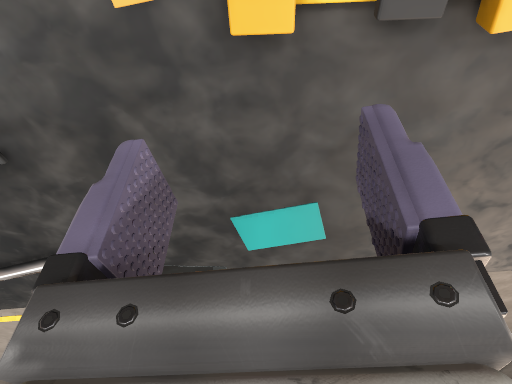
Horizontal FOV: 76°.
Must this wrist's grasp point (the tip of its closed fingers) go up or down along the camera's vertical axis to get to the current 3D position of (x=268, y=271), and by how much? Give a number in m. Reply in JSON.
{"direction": "down", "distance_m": 0.029}

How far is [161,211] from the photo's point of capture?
5.10 inches

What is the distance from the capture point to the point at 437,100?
25.9cm

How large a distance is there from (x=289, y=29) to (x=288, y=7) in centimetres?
1.2

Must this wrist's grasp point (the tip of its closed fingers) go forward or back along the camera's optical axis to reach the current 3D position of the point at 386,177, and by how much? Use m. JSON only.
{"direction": "back", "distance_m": 0.041}

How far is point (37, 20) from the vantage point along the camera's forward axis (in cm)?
21.8

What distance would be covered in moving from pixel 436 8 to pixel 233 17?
12.1 centimetres

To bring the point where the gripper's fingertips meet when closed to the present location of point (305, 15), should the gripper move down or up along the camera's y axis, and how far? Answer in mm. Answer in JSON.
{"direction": "up", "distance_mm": 104}

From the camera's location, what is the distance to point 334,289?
62 millimetres

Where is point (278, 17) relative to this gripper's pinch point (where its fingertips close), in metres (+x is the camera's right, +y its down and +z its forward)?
(0.013, -0.092, 0.064)

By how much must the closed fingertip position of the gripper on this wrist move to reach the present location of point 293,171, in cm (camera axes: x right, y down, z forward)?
(3.7, -0.8, 18.7)

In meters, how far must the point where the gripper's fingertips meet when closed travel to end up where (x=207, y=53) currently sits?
0.139

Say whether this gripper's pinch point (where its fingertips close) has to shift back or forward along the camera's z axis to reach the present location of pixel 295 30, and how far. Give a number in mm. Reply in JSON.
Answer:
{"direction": "forward", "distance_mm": 90}

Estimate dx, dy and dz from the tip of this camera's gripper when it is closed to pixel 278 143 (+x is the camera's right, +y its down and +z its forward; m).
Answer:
(0.020, -0.031, 0.162)

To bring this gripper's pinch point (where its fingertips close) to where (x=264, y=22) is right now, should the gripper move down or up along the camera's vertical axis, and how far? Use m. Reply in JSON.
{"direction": "up", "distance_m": 0.090}

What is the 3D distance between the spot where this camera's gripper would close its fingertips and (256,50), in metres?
0.134

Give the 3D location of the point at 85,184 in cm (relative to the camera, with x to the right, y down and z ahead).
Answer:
(-17.5, -0.8, 33.4)

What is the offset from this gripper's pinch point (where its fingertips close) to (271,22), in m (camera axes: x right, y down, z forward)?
(0.009, -0.090, 0.066)

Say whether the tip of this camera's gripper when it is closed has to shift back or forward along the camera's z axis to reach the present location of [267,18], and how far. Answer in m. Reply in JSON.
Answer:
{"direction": "forward", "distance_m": 0.064}
